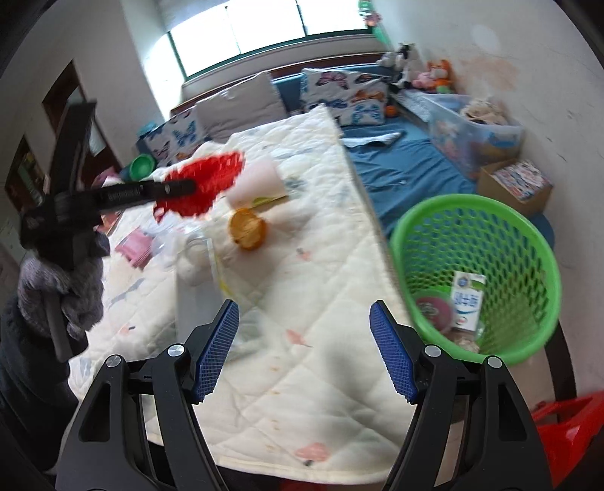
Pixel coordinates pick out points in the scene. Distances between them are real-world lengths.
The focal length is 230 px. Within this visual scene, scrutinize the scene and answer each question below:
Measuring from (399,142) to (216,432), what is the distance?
48.01 inches

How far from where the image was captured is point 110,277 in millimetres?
336

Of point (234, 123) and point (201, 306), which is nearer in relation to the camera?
point (201, 306)

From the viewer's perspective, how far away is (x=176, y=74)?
5.531 ft

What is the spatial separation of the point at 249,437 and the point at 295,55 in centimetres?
249.0

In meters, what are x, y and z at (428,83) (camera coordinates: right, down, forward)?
(0.724, -0.930, 0.968)

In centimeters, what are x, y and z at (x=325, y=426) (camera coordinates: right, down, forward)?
(1.7, 14.1, 13.8)

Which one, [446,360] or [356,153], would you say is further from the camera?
[356,153]

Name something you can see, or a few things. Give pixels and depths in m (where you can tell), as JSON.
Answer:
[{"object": "round pink lid", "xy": [433, 308], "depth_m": 0.345}, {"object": "orange fruit", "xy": [247, 228], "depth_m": 0.280}, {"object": "green basket", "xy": [529, 234]}, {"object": "milk carton", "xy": [467, 300], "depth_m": 0.334}, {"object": "quilt", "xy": [313, 302], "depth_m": 0.219}]

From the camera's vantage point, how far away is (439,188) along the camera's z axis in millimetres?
722

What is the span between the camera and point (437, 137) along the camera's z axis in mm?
852

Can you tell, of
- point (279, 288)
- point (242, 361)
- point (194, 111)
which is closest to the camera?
point (242, 361)

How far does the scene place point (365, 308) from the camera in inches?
7.90

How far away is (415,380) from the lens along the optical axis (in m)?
0.064

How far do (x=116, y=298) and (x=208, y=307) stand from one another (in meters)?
0.247

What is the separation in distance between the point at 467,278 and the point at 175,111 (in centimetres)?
238.2

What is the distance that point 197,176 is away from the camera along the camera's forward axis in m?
0.215

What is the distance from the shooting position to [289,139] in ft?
1.639
